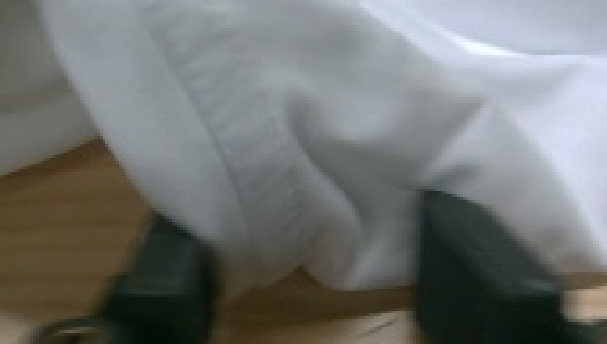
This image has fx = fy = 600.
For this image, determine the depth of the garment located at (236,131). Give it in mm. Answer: 83 millimetres
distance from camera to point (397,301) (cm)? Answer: 11 centimetres
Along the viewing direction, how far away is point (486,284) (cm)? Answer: 7 centimetres
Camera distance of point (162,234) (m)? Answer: 0.08 metres
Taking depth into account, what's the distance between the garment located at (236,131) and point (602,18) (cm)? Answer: 8 centimetres
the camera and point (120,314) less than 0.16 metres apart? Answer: yep
